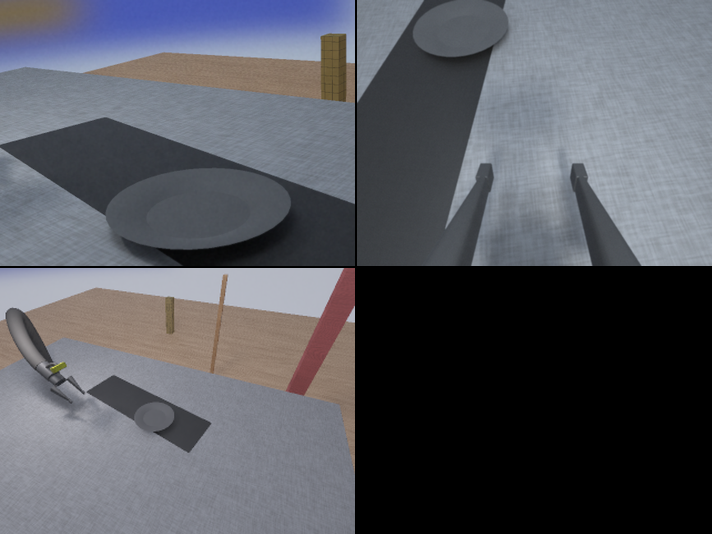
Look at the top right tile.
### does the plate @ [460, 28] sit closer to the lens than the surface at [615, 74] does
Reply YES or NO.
NO

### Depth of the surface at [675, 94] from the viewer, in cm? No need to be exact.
30

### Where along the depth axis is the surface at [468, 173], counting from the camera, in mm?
240

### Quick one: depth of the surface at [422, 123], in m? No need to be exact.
0.28

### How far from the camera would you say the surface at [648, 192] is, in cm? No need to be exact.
23

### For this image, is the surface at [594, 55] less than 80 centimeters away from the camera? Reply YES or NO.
YES

